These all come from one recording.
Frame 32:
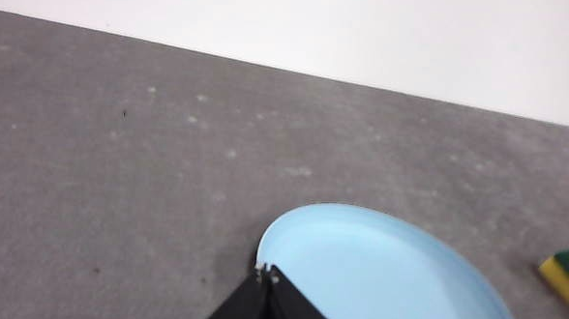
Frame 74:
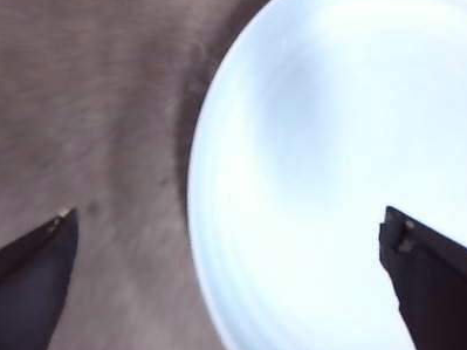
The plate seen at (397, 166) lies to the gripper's right.
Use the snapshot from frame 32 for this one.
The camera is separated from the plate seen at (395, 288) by 36 centimetres.
